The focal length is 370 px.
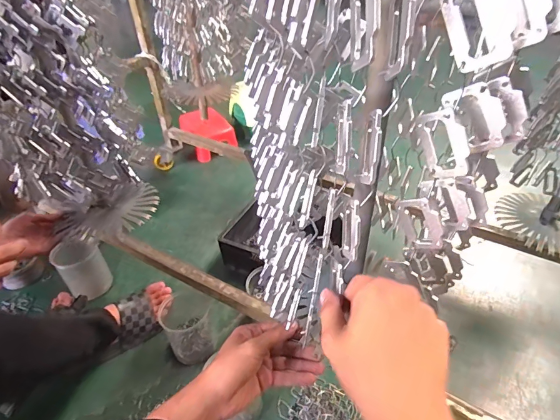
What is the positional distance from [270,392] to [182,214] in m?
0.688

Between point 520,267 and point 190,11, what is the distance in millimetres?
1092

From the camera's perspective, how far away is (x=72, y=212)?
0.813 m

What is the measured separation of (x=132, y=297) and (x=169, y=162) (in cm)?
69.6

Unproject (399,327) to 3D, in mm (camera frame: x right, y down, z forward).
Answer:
(85, 83, 260)

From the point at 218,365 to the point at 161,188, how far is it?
108.1 cm

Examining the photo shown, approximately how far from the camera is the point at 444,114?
0.263m

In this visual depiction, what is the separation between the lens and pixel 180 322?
894mm

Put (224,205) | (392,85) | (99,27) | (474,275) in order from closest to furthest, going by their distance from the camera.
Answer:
(392,85) → (99,27) → (474,275) → (224,205)

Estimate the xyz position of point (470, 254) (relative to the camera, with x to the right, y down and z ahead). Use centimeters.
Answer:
(56.2, 13.1, 105.9)

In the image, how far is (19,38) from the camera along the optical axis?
1.770 ft

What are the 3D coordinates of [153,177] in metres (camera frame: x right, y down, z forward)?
(-0.496, -0.127, 1.497)

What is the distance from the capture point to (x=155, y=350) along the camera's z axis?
0.862m

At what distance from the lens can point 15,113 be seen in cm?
70.7

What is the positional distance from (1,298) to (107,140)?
0.607 meters

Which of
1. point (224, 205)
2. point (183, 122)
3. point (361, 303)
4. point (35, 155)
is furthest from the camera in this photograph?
point (183, 122)

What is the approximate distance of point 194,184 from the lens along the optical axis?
140.1cm

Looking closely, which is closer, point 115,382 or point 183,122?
point 115,382

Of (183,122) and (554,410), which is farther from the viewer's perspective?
(183,122)

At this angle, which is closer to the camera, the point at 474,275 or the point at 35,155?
the point at 35,155

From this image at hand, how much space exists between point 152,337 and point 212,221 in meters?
0.424

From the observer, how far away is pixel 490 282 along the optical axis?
39.63 inches

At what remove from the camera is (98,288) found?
0.999 metres
